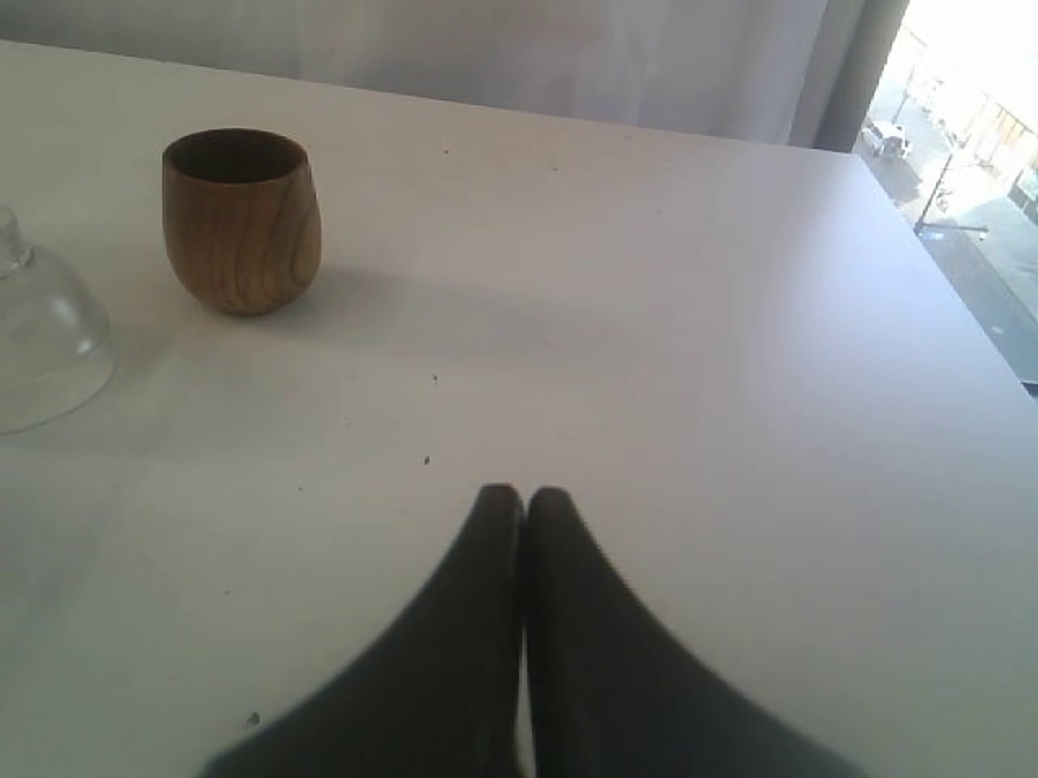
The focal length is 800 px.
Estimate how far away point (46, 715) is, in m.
0.249
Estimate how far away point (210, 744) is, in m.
0.248
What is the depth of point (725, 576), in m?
0.325
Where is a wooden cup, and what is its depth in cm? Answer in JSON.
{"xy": [239, 198], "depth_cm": 36.8}
